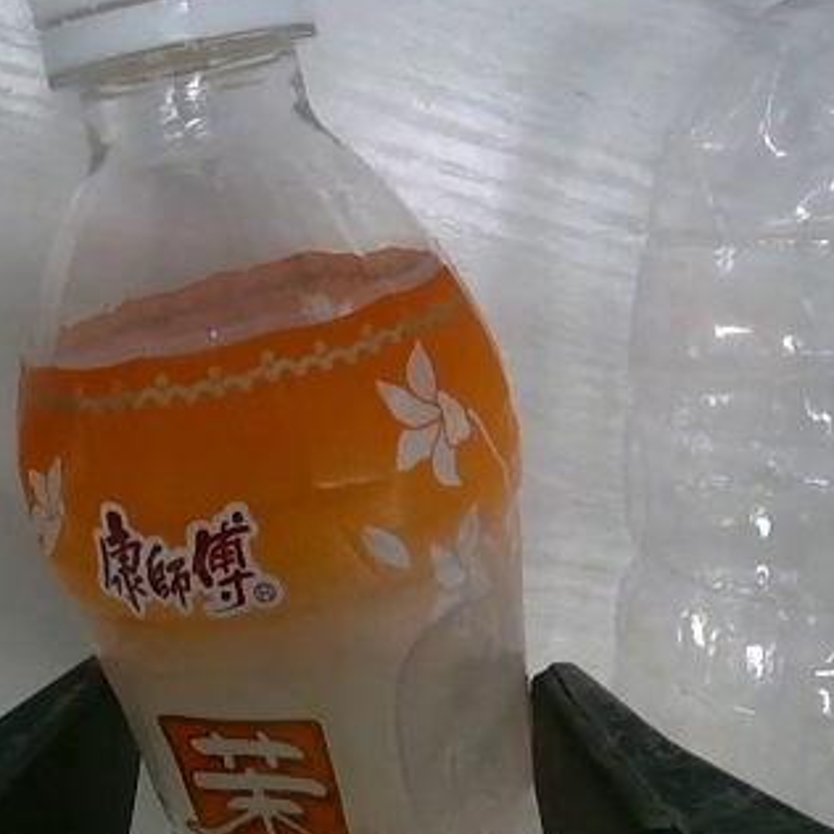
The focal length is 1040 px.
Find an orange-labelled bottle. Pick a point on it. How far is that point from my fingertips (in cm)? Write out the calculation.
Where the fingertips would meet: pixel (341, 684), depth ~ 14.9 cm
Orange-labelled bottle: pixel (270, 452), depth ~ 10.4 cm
Ahead = object depth - fingertip depth = 10.4 - 14.9 = -4.5 cm
Right of the fingertips ~ -0.5 cm
Down from the fingertips ~ -2.8 cm
Total distance = sqrt(ahead**2 + right**2 + down**2) = sqrt((-4.5)**2 + (-0.5)**2 + (-2.8)**2) = 5.3 cm
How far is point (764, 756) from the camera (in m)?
0.182
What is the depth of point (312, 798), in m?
0.122
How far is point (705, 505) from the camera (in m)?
0.173
